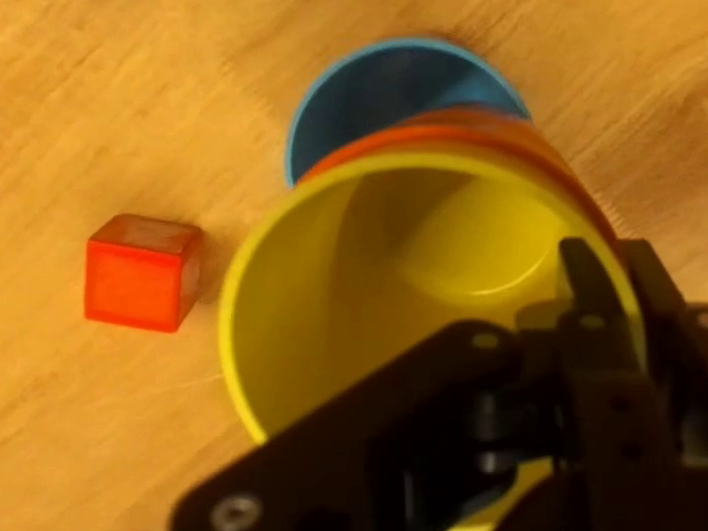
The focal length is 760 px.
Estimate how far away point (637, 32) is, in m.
0.301
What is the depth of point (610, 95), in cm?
30.9
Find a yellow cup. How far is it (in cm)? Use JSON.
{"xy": [405, 243], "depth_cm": 23.1}
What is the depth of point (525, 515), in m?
0.088
